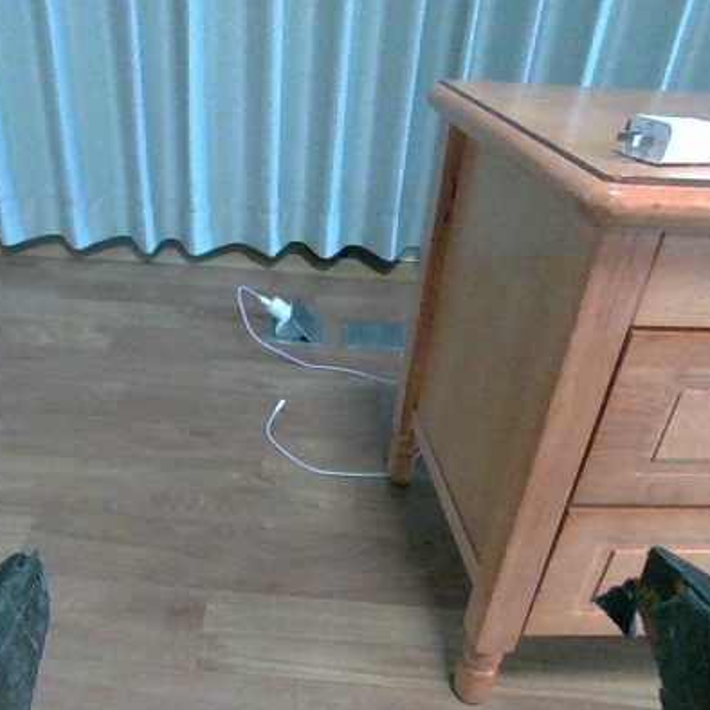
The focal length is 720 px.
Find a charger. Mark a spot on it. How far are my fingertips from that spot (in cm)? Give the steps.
Where the fingertips would meet: pixel (323, 590), depth ~ 10.2 cm
Charger: pixel (651, 139), depth ~ 43.6 cm
Ahead = object depth - fingertip depth = 43.6 - 10.2 = 33.4 cm
Right of the fingertips ~ 23.0 cm
Down from the fingertips ~ -20.4 cm
Straight-line distance = sqrt(ahead**2 + right**2 + down**2) = sqrt(33.4**2 + 23.0**2 + (-20.4)**2) = 45.4 cm
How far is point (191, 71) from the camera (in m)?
1.470
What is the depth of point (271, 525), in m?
0.945
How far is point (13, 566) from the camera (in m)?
0.091
